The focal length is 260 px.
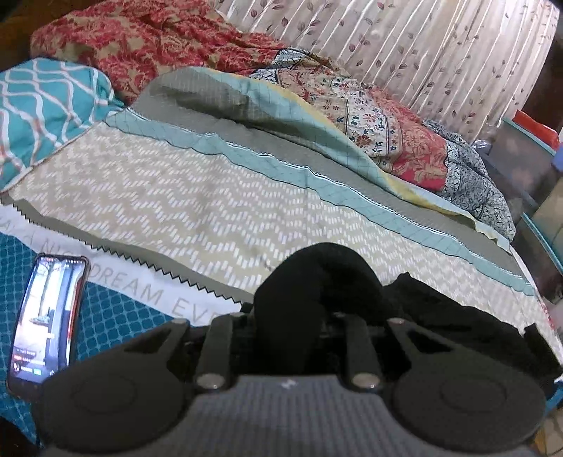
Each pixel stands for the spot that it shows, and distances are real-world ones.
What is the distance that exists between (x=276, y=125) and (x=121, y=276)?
0.502m

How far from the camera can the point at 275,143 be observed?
57.0 centimetres

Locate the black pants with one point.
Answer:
(317,278)

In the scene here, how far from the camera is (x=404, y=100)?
1.149 metres

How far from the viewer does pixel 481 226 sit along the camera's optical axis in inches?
29.55

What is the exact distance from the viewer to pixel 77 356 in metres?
0.147

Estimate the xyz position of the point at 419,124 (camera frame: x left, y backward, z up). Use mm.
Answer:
(-429, -726, 385)

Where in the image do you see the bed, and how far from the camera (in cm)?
[176, 197], 33.0 cm

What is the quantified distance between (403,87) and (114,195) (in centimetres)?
136.9

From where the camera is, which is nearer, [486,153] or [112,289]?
[112,289]

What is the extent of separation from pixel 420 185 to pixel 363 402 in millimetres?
791

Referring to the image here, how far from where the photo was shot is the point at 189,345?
0.270 ft

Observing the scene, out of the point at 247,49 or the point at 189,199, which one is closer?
the point at 189,199

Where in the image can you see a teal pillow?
(46,113)

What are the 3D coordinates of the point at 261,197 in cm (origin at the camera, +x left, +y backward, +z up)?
(4.1, -39.9, 6.8)

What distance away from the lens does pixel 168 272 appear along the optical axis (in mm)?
237

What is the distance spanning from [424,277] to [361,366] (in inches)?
16.47

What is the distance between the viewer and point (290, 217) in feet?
1.259

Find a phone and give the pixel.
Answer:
[46,320]

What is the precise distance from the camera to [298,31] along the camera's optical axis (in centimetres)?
90.5

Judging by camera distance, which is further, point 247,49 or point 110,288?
point 247,49
